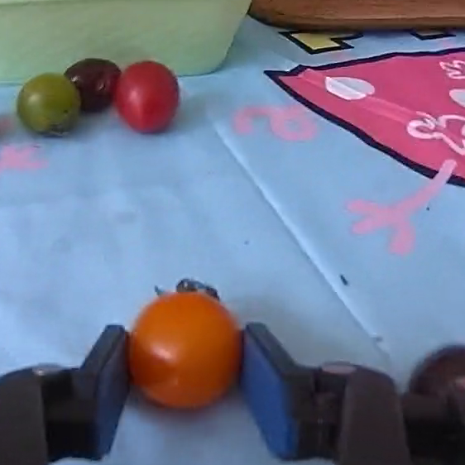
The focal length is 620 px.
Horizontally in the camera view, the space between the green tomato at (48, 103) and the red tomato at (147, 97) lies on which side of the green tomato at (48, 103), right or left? Right
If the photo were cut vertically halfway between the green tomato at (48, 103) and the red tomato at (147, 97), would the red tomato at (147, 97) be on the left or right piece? Right
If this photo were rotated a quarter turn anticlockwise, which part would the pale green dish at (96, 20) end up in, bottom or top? Bottom
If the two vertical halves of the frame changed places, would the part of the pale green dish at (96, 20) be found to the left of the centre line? No
